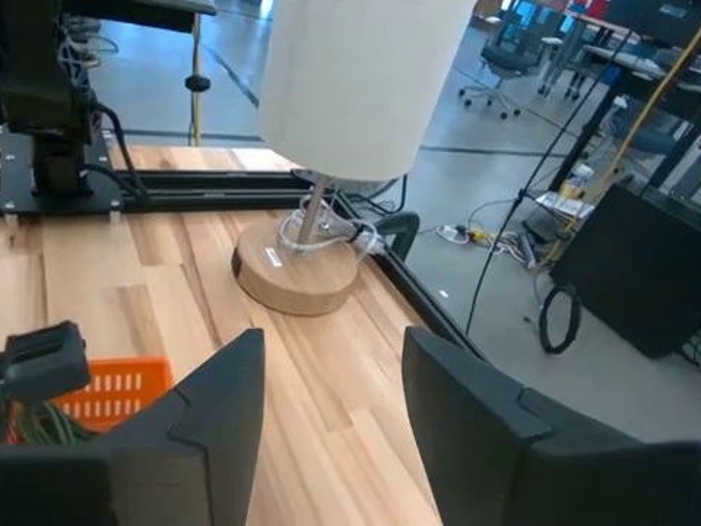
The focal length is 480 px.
Q: Starting from the middle of the photo, should the arm slide left or right to avoid the orange basket seen at (132, 380)?
A: right
Q: Is the part of the orange basket seen at (132, 380) lost if only the left half of the frame is kept?
A: no
Q: Quick one, camera's view: which side of the white lamp shade seen at (362, 51) is closer to the gripper, left or right?
A: left
